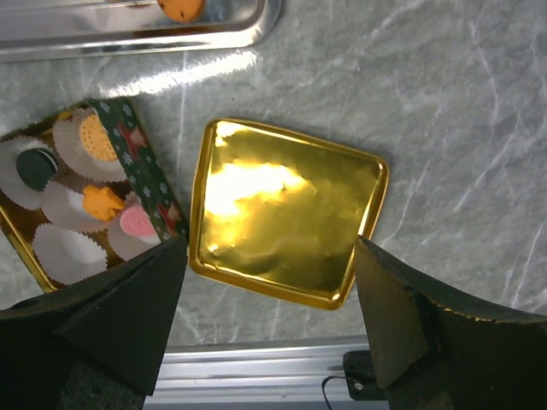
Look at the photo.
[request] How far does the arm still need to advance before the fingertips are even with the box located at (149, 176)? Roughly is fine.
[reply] Looks like 0.14 m.
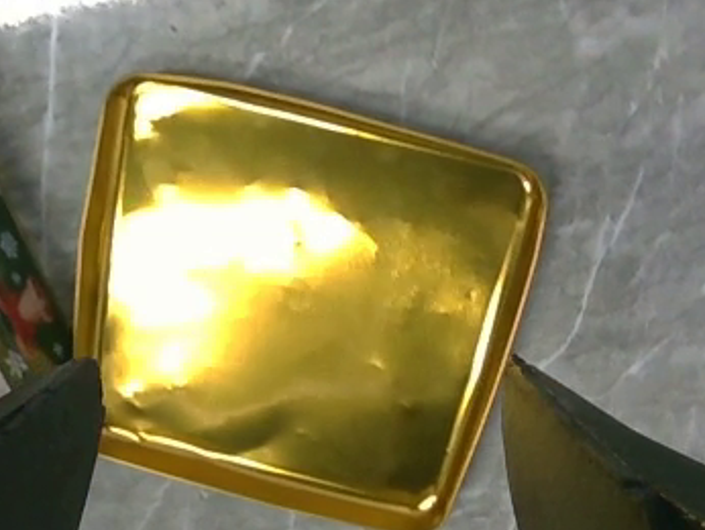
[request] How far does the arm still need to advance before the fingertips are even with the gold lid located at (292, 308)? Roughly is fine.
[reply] Looks like 0.13 m.
